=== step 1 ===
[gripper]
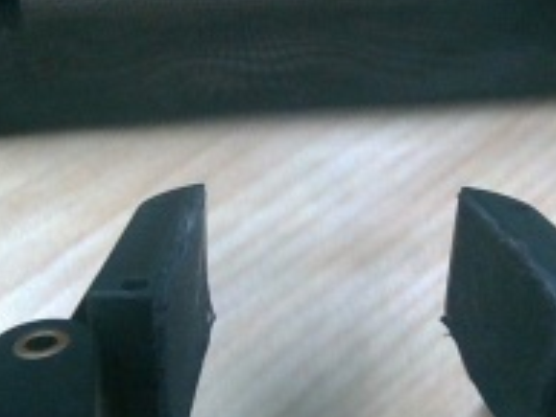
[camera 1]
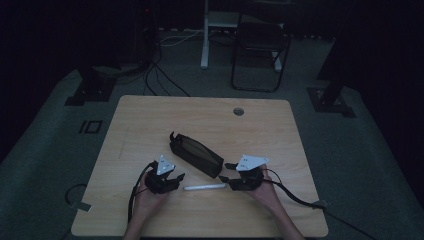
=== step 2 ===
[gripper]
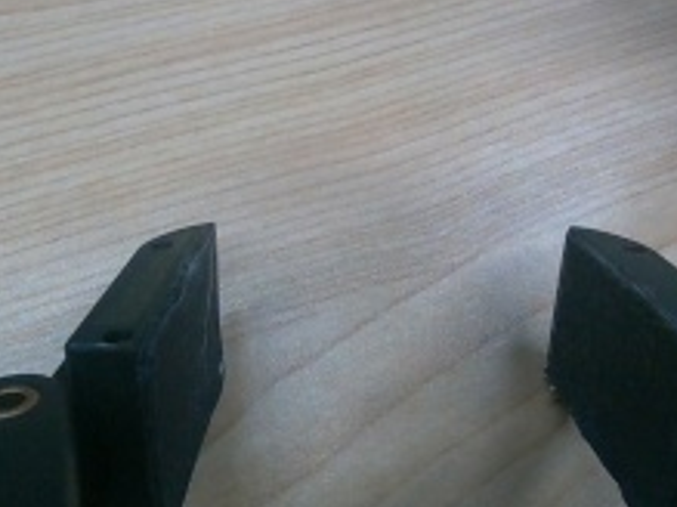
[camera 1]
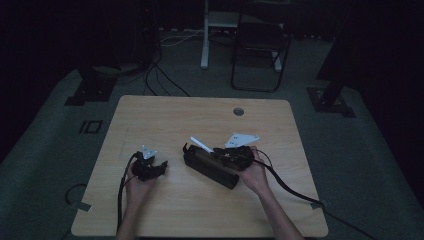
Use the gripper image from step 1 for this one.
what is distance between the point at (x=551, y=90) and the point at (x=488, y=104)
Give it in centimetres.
Roughly 1.7 centimetres in a straight line.

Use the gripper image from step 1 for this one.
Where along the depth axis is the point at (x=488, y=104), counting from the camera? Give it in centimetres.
It's about 18.0 centimetres away.

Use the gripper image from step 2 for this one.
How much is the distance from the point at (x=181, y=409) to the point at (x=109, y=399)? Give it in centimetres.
roughly 1.2 centimetres

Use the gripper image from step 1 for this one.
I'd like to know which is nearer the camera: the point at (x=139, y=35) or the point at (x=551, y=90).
Should be the point at (x=139, y=35).

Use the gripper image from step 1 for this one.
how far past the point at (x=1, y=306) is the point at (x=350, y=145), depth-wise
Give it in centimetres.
by 2.5 centimetres

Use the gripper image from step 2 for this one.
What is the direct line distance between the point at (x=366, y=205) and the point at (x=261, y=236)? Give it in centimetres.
Estimated: 2.0 centimetres.

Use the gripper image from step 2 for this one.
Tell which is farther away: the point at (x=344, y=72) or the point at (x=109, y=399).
The point at (x=344, y=72), it's more distant.

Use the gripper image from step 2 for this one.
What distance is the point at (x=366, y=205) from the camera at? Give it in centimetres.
I'd estimate 12.1 centimetres.

